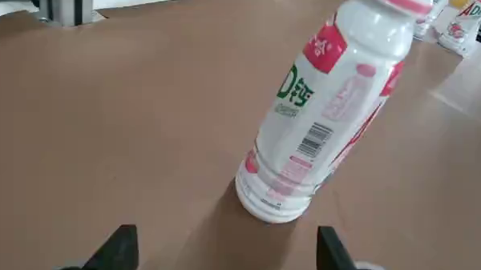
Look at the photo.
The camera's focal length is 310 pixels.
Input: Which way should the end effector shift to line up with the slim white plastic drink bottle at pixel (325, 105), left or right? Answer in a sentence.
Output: Compared with the jaws, the slim white plastic drink bottle at pixel (325, 105) is off to the right.
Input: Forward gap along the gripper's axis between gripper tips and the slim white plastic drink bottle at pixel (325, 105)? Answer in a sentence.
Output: Ignoring sideways offset, the slim white plastic drink bottle at pixel (325, 105) is ahead of the fingertips along the gripper's axis by 1.4 inches.
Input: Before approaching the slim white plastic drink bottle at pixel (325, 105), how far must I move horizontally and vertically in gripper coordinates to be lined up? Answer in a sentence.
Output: The alignment correction needed for the slim white plastic drink bottle at pixel (325, 105) in the gripper's own frame is 2.1 inches right and 2.4 inches up.
